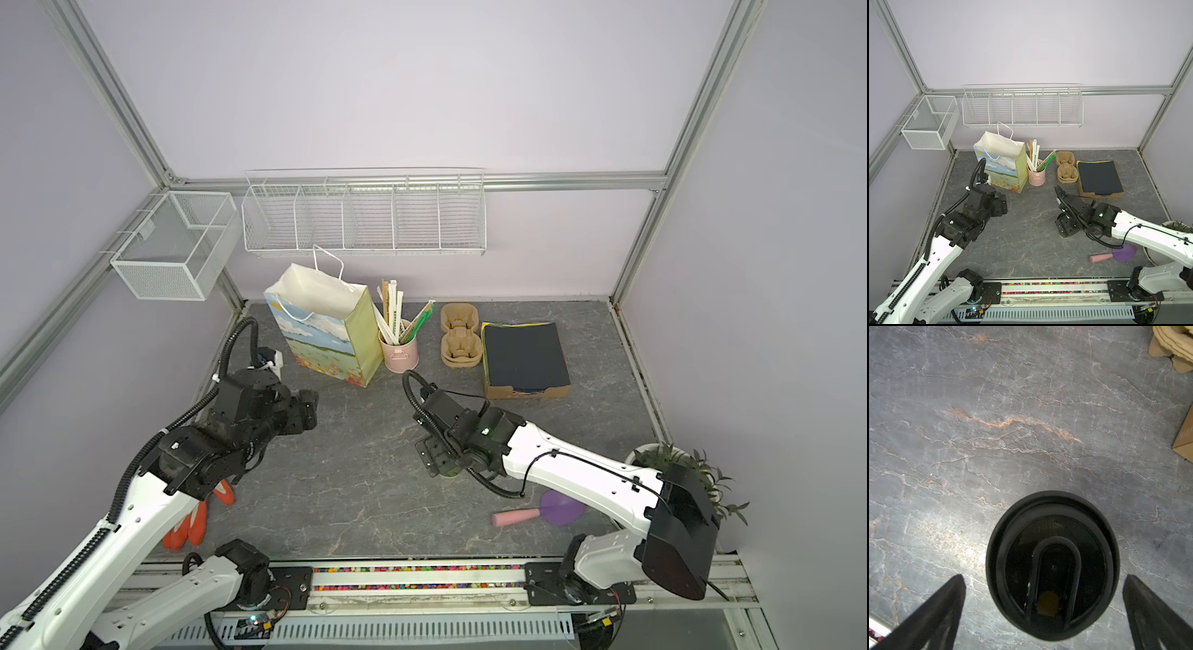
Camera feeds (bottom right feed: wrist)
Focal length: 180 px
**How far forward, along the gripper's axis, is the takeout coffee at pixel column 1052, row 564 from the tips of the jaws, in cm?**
1.7 centimetres

